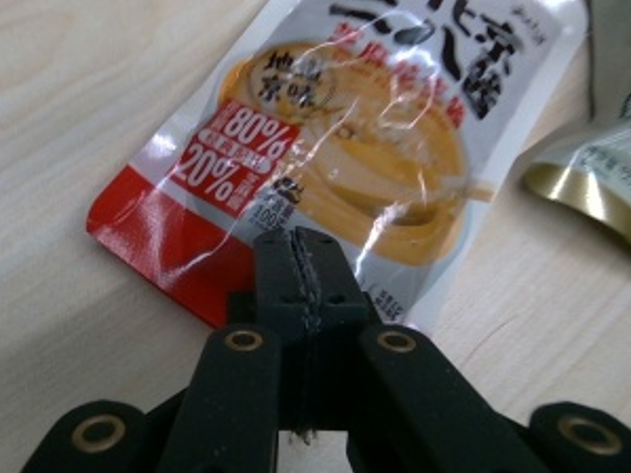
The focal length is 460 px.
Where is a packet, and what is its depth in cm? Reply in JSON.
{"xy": [349, 129], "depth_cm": 12.2}
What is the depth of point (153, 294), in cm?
12.0
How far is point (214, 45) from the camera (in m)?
0.140
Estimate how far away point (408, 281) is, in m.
0.123
